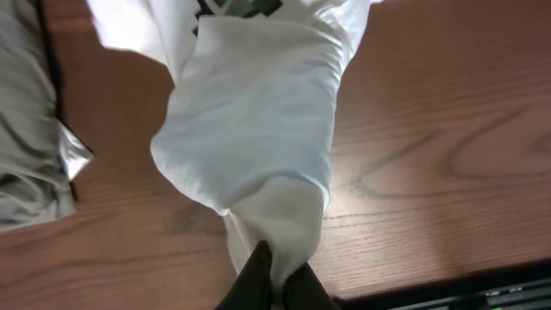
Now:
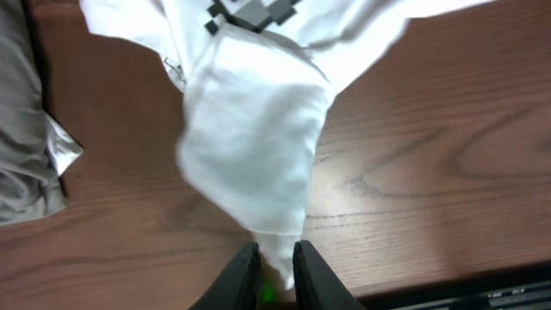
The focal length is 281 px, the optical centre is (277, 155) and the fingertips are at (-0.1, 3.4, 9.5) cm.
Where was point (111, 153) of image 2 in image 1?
[120, 159]
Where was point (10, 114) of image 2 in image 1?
[27, 121]
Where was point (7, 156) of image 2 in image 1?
[23, 161]
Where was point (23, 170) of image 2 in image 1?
[37, 174]
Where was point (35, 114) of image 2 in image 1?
[49, 121]
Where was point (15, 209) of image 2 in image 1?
[30, 212]
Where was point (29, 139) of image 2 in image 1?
[43, 145]
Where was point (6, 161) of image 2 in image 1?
[22, 166]
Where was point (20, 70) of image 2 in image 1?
[35, 80]
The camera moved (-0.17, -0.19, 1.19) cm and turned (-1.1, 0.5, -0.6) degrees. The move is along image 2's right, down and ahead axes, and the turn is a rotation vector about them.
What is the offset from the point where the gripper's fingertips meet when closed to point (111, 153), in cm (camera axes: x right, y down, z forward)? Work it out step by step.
Same point in image 1: (120, 159)
Lens distortion: small
Corrected for the turn = (120, 159) rotated by (1.1, -0.5, 0.6) degrees = (117, 152)
Disparity in x = 117 - 111 = 6 px, too small to triangulate
Estimated depth ≈ 28.1 cm
Right of the camera ≈ -16.8 cm
Down from the camera ≈ -0.2 cm
Offset = (right, down, depth) - fingertips = (-16.8, -0.2, 28.1) - (-0.1, 3.4, 9.5) = (-16.7, -3.6, 18.6) cm
Between the fingers? no
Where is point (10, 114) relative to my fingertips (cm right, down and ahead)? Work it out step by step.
Same point in image 1: (27, 121)
Lens distortion: small
Corrected for the turn = (27, 121) rotated by (1.1, -0.5, 0.6) degrees = (22, 113)
Disparity in x = 22 - 10 = 12 px
Pixels from centre = 22 - 277 = -255 px
Depth = (focal length · move right - pixels from centre · move ahead) / disparity = (281 · (-0.17) - (-255) · 1.19) / 12 = (-47.77 - (-303.45)) / 12 = 255.68 / 12 = 21.3 cm
Right of the camera ≈ -20.5 cm
Down from the camera ≈ -3.2 cm
Offset = (right, down, depth) - fingertips = (-20.5, -3.2, 21.3) - (-0.1, 3.4, 9.5) = (-20.4, -6.6, 11.8) cm
Between the fingers? no
